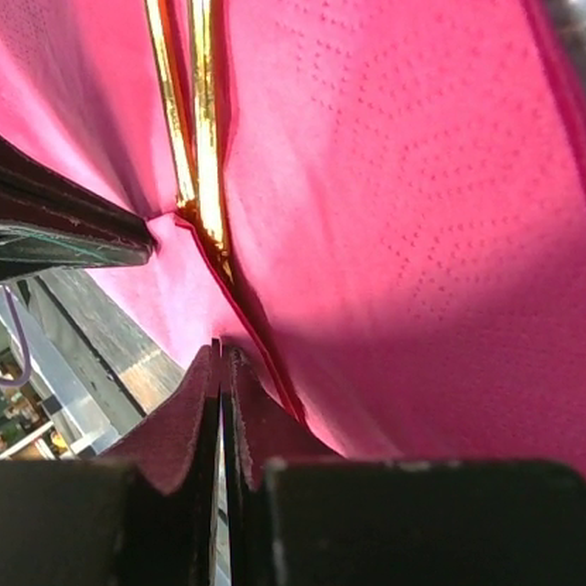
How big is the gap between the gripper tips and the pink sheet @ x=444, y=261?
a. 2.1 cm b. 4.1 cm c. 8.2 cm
c
